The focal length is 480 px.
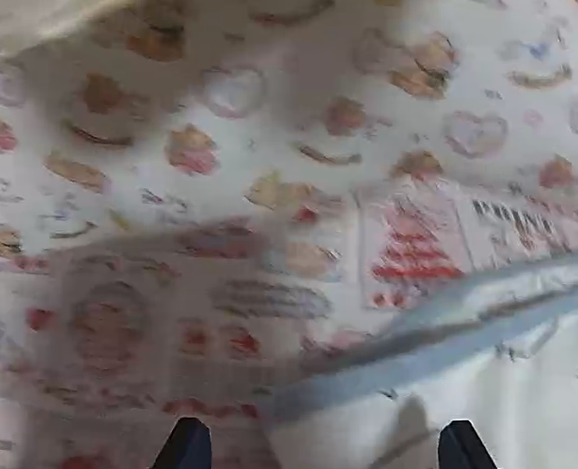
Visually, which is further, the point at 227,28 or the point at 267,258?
the point at 227,28

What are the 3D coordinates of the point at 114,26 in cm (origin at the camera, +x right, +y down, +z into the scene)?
(-8.6, -10.5, 21.1)

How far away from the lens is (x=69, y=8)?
10.0cm

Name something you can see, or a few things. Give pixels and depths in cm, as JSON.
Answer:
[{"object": "light blue waistband", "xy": [480, 315], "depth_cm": 17.6}]

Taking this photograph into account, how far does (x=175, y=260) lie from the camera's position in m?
0.18

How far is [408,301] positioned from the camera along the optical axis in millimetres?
183

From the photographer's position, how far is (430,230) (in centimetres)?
21.3

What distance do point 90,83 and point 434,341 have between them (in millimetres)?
209

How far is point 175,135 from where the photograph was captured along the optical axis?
0.25 metres

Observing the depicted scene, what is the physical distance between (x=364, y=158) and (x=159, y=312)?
14.3 centimetres

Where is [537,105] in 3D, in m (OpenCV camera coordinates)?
(0.131, -0.074, 0.229)

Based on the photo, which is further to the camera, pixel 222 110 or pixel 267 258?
pixel 222 110

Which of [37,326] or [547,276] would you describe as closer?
[37,326]

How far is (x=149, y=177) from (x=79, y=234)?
0.269 feet

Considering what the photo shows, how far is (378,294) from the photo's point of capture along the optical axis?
0.602ft

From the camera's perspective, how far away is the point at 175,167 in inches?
10.38

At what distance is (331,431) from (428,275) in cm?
8.6

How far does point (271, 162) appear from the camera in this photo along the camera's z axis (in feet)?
0.85
